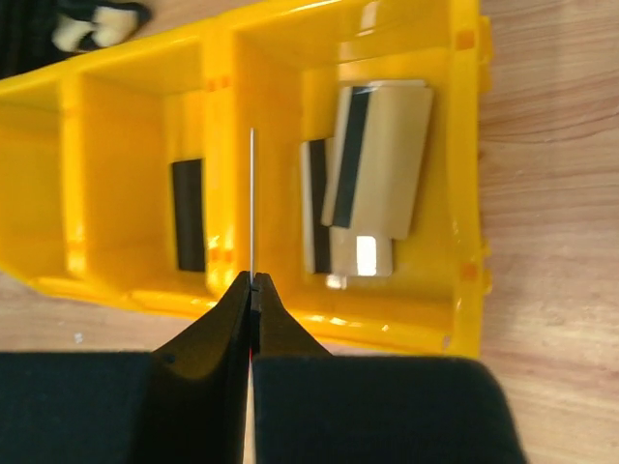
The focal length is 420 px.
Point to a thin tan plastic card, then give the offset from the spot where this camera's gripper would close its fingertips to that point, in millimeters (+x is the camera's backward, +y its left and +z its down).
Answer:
[251, 193], offset (-65, 10, -38)

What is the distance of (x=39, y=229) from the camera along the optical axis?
343 millimetres

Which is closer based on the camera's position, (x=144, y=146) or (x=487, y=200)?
(x=487, y=200)

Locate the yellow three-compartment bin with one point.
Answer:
(467, 193)

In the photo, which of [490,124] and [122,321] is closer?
[490,124]

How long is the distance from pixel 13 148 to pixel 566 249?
0.393m

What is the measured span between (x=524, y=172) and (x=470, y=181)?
0.079 metres

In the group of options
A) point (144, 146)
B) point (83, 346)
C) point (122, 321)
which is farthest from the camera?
point (83, 346)

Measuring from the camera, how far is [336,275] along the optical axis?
262mm

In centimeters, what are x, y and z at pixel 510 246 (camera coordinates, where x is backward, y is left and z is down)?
(-22.9, -10.5, 0.7)

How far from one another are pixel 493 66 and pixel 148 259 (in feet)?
0.852

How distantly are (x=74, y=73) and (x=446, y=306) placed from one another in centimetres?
26.5

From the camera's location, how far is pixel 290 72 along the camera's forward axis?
247mm

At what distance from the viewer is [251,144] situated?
8.51 inches

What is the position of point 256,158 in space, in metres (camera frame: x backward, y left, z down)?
(-0.222, 0.029, -0.040)

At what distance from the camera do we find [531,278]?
8.92 inches

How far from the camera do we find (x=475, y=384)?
34 mm

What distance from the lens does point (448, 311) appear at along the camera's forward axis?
0.228 metres

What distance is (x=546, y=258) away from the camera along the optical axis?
0.731ft
